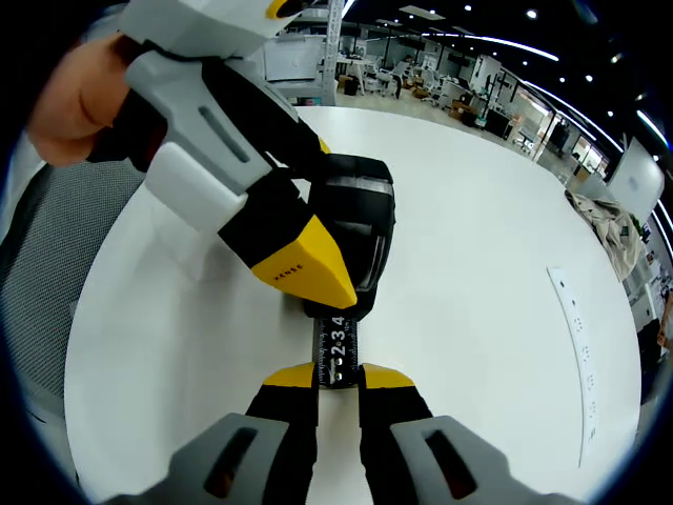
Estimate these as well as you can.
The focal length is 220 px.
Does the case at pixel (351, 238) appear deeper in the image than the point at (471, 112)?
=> no
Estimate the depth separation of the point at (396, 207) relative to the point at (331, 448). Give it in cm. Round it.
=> 13
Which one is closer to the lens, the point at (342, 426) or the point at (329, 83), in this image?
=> point at (342, 426)
